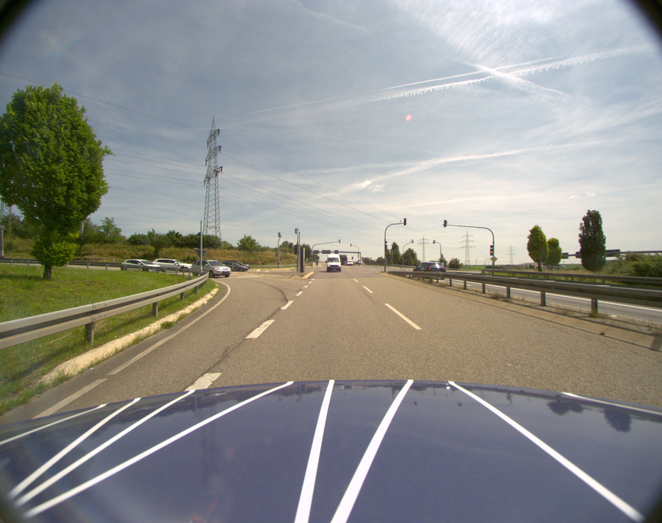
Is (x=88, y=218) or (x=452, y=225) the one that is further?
(x=452, y=225)

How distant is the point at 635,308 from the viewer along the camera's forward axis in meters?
4.45

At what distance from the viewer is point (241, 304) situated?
932 centimetres

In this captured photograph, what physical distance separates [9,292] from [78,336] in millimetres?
7477

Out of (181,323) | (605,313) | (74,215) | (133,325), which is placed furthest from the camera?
(74,215)

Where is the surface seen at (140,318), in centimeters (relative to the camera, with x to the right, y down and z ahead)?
(-491, 138, 597)

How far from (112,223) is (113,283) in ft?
187

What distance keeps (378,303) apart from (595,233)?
170 ft

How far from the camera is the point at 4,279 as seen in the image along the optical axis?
9108mm

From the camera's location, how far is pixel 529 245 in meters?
26.8

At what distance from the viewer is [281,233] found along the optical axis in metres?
40.6

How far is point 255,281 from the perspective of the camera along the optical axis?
62.4ft

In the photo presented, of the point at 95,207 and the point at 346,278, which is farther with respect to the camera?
the point at 346,278

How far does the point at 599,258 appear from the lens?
3847 centimetres

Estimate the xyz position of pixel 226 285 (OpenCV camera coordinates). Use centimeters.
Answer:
(-740, 147, 1634)

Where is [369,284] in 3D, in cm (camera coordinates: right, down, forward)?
(255, 138, 1576)

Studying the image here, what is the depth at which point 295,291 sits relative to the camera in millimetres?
13124

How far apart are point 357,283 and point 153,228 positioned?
53.2m

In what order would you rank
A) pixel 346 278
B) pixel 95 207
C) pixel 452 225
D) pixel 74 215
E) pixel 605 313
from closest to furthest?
pixel 605 313, pixel 74 215, pixel 95 207, pixel 346 278, pixel 452 225

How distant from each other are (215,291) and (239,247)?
57079 mm

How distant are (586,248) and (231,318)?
5595cm

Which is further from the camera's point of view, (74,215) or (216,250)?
(216,250)

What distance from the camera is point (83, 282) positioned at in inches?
426
